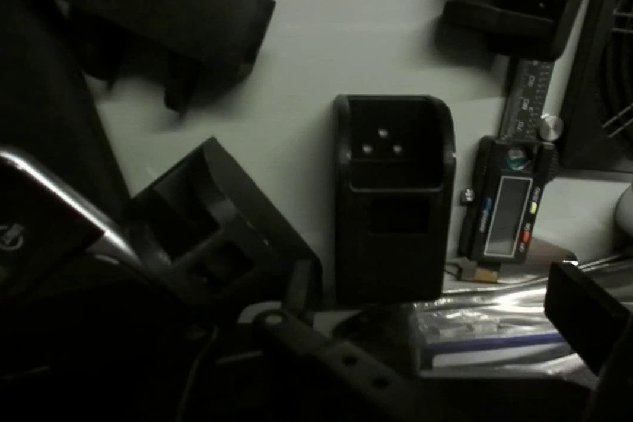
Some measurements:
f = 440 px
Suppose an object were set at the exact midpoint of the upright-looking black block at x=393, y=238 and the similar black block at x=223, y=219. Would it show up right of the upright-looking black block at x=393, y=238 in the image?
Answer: no
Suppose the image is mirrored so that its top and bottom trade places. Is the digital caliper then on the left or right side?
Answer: right
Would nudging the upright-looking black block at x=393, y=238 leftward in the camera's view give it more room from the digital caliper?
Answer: yes
